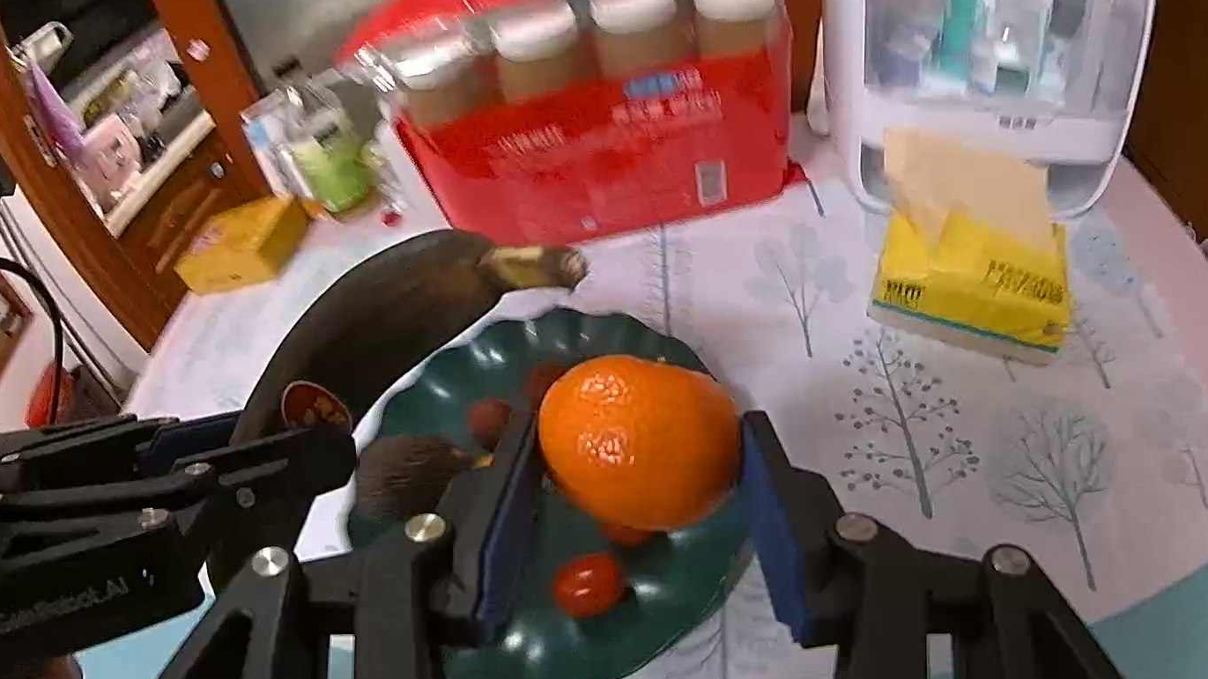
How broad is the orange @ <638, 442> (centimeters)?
Side to side, the width of the orange @ <638, 442> is about 4.4 cm.
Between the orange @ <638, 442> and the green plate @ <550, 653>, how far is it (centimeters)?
The distance separating the green plate @ <550, 653> and the orange @ <638, 442> is roughly 19.0 cm.
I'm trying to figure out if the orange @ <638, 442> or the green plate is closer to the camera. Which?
Of the orange @ <638, 442> and the green plate, the lower depth value goes to the orange.
